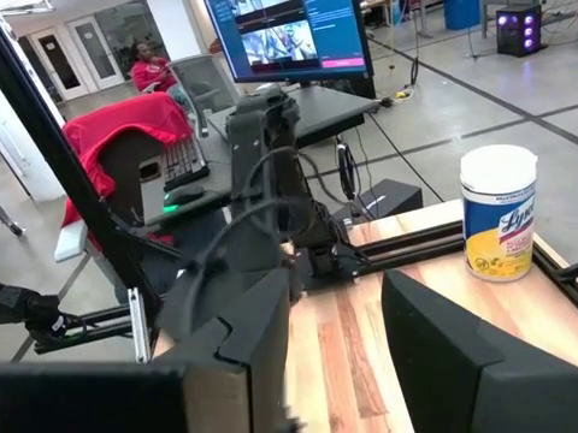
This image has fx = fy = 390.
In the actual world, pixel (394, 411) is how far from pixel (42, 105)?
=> roughly 2 feet
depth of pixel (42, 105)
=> roughly 2 feet
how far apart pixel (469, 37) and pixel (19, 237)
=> roughly 20 feet
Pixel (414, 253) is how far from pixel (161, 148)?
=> roughly 4 feet
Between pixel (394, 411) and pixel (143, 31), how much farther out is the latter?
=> roughly 15 feet
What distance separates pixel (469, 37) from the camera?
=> roughly 18 feet
